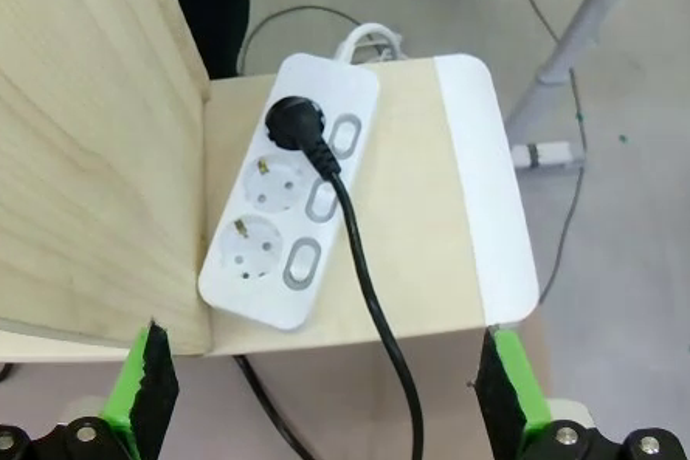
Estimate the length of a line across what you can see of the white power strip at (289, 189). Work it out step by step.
Physical span ≈ 17.4 cm
Edge pixels: (247, 316), (333, 61)
Apparent span = √((333 − 247)² + (316 − 61)²) = 269 px
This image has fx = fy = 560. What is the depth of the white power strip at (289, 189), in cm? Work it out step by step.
Depth = focal length × physical span / apparent span = 560 × 17.4 / 269 = 36.2 cm
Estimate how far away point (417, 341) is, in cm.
39.3
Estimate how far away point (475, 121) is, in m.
0.39
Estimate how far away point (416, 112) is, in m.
0.39
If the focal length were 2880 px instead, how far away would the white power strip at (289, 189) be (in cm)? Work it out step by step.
Depth = focal length × physical span / apparent span = 2880 × 17.4 / 269 = 186.3 cm
